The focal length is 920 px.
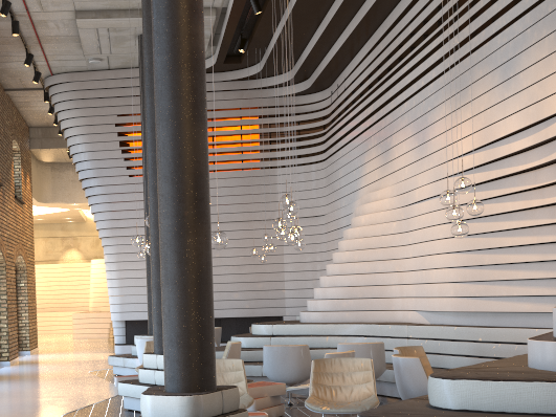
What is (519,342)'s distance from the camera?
10465mm

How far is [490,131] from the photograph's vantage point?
1009 cm

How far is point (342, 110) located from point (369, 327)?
5680 millimetres

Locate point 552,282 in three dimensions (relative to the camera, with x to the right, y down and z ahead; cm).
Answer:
(283, 78, 994)

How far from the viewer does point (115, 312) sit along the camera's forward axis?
63.9ft

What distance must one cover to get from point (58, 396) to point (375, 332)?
4578 millimetres

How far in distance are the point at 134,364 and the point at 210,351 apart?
9317 mm

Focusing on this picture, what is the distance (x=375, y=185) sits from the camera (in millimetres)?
14718

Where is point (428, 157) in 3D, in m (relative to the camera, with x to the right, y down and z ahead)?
(1.88, -0.62, 12.11)

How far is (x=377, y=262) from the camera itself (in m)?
13.6

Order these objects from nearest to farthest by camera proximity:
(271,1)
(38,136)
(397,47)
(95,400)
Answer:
1. (95,400)
2. (397,47)
3. (271,1)
4. (38,136)

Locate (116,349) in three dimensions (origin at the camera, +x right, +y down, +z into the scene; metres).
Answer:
(-3.46, 3.02, 19.48)

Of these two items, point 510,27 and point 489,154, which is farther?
point 489,154

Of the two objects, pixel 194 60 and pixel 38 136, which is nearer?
pixel 194 60

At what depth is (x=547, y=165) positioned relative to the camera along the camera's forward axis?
935 cm

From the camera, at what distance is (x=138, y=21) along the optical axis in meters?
15.7

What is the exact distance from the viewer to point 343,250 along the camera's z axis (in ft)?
47.4

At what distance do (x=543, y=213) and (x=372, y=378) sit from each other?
2.63 meters

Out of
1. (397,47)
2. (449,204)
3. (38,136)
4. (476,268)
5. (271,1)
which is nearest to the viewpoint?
(449,204)

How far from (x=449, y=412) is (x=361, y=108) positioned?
10958 millimetres

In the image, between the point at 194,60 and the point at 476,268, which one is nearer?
the point at 194,60

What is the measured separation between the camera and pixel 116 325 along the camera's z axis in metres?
20.0

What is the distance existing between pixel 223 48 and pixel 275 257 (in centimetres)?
433
